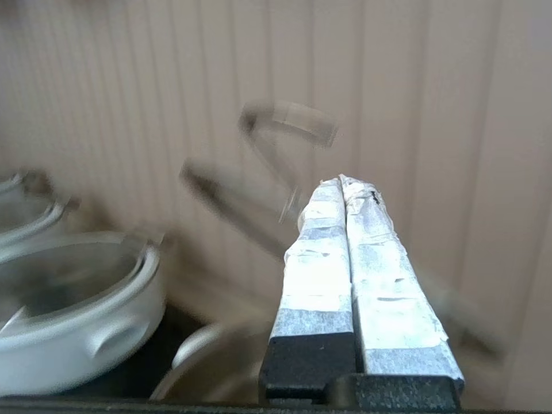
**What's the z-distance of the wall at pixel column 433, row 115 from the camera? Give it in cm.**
40.1 centimeters.

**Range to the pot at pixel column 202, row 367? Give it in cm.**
47.7 centimeters.

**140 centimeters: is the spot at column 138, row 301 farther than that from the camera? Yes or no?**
No.

